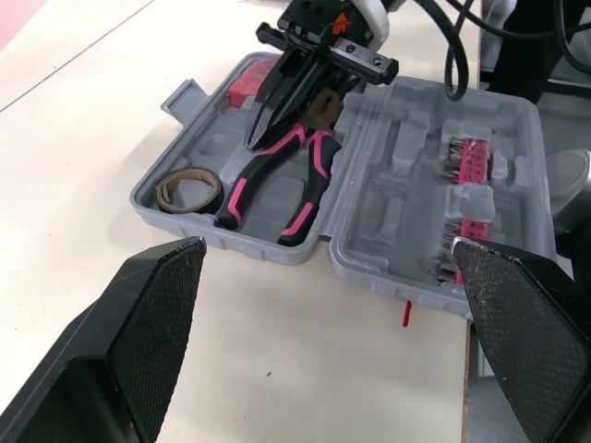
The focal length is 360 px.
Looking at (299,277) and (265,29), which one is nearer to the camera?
(299,277)

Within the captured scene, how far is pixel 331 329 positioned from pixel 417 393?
5.1 centimetres

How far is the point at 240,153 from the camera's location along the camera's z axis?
0.26m

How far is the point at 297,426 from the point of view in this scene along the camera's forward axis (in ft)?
0.54

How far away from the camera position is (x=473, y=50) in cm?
38.0

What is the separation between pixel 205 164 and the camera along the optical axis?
0.26m

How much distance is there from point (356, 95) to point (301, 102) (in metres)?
0.08

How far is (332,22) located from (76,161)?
212 mm

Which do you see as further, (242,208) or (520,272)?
(242,208)

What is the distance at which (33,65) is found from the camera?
36.7 cm

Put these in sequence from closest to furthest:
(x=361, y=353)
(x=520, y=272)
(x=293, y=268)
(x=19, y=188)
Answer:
1. (x=520, y=272)
2. (x=361, y=353)
3. (x=293, y=268)
4. (x=19, y=188)

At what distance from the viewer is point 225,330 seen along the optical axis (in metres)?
0.19

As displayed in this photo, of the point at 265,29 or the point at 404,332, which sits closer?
the point at 404,332

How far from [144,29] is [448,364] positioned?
0.45m

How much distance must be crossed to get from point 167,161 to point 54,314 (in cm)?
11.8

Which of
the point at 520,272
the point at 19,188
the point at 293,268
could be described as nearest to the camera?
the point at 520,272

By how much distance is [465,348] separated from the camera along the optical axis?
0.19 metres

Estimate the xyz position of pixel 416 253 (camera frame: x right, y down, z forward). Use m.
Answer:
(0.071, 0.020, 0.216)

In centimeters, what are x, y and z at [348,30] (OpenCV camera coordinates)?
(3.2, -11.7, 22.4)

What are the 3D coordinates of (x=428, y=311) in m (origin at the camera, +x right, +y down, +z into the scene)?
(0.073, 0.051, 0.199)

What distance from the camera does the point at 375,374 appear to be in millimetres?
179

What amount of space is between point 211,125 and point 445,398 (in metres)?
0.24

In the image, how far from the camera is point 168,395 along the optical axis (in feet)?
0.25
